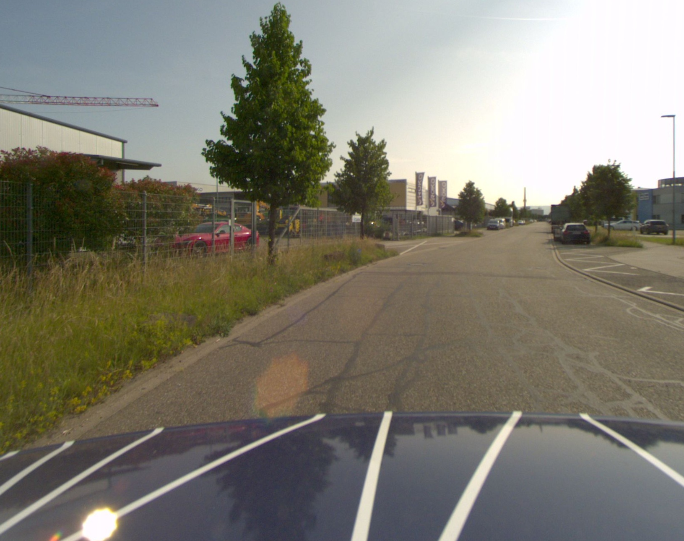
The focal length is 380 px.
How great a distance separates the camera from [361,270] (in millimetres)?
12683

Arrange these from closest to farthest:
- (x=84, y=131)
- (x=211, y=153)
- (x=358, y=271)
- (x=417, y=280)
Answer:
(x=211, y=153), (x=417, y=280), (x=358, y=271), (x=84, y=131)

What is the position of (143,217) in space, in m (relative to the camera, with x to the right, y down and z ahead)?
(-5.45, -1.52, 11.34)

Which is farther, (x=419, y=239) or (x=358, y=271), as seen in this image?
(x=419, y=239)

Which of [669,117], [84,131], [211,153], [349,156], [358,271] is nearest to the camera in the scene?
[211,153]

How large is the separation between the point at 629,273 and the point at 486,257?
20.8 ft

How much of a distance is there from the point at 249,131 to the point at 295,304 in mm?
3761

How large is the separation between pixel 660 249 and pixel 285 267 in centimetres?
2148

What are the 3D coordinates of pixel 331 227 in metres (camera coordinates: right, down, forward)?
(-0.45, -2.21, 19.64)

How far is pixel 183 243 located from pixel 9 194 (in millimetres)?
5638

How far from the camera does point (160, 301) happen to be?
6566 millimetres

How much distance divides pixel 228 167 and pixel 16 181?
3448 mm

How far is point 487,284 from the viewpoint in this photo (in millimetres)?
9727

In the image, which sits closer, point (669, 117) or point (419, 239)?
point (669, 117)

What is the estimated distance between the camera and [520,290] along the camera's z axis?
8.86 meters

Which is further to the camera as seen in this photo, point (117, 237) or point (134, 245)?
point (134, 245)

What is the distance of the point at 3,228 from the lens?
6992mm

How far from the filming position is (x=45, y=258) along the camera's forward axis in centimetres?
777

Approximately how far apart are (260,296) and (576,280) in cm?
865

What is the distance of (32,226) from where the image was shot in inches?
284

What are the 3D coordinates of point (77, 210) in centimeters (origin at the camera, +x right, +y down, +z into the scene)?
(-500, -119, 795)

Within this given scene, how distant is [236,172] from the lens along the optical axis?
8.62 metres

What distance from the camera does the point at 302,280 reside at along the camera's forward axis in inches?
353
